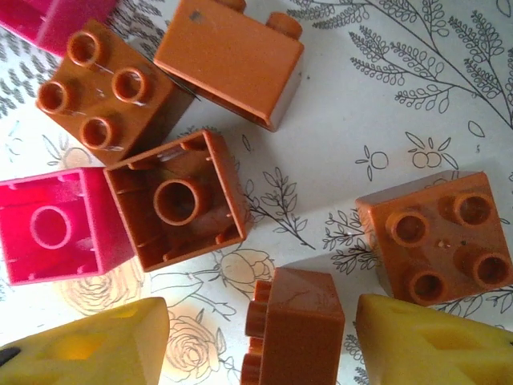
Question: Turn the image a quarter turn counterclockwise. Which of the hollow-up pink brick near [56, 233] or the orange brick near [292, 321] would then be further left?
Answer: the hollow-up pink brick

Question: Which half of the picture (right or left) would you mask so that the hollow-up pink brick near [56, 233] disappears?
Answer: left

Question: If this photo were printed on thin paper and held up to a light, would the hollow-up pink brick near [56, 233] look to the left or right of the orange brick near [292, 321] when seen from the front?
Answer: left

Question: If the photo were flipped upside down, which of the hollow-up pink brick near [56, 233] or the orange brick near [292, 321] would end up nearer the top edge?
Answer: the orange brick

